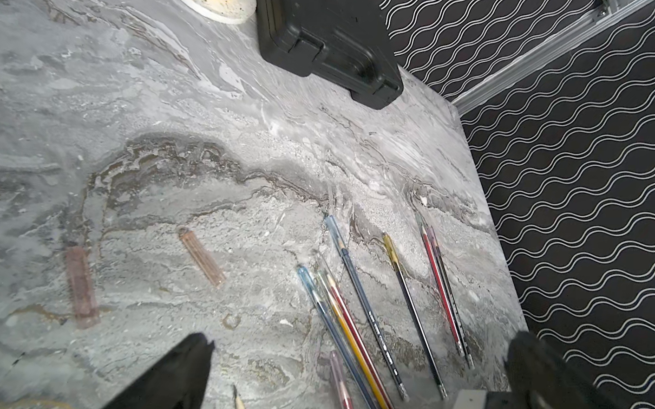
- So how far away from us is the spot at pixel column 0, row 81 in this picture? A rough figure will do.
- 22 centimeters.
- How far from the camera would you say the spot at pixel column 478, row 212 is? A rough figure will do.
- 67 centimeters.
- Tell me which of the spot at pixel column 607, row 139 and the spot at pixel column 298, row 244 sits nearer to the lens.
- The spot at pixel column 298, row 244.
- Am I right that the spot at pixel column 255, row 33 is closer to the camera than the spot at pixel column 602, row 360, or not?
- Yes.
